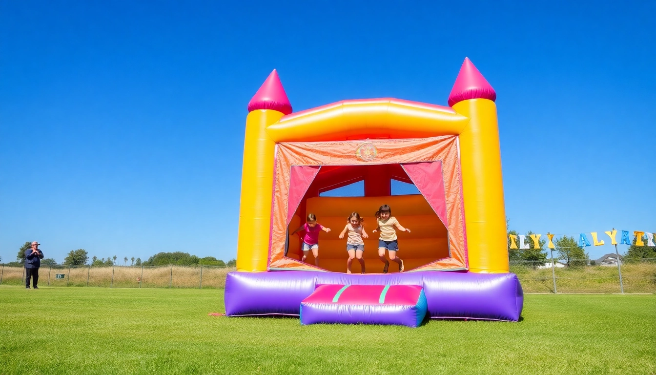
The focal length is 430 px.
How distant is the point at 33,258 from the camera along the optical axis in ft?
37.3

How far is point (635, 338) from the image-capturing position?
11.7ft

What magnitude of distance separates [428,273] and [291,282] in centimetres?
183

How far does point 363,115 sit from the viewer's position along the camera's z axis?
21.6 ft

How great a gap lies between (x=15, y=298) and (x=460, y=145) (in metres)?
8.30

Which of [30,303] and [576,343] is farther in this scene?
[30,303]

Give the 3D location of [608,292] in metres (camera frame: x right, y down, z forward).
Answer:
(9.67, 3.61, 14.68)

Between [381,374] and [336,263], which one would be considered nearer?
[381,374]

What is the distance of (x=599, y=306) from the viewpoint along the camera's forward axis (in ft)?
24.0

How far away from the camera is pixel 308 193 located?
27.6 feet

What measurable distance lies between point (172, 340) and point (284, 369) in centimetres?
141

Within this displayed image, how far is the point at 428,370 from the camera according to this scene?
246 centimetres

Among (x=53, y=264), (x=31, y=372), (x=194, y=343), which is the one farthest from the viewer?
(x=53, y=264)

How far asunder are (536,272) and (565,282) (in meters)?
1.04

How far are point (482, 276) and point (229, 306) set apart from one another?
11.1 feet

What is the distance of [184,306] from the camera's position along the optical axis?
7.17 metres

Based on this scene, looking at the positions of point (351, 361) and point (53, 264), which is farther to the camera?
point (53, 264)

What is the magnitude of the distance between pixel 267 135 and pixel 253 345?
4.19 meters

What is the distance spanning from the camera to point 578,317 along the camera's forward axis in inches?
209

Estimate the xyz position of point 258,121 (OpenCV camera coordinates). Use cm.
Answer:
(-113, -107, 697)

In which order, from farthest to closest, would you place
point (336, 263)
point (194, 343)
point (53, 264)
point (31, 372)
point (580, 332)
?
point (53, 264) → point (336, 263) → point (580, 332) → point (194, 343) → point (31, 372)

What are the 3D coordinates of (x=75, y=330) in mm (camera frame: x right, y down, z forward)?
(-2244, 1273, 3787)

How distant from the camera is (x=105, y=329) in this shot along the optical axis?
12.9ft
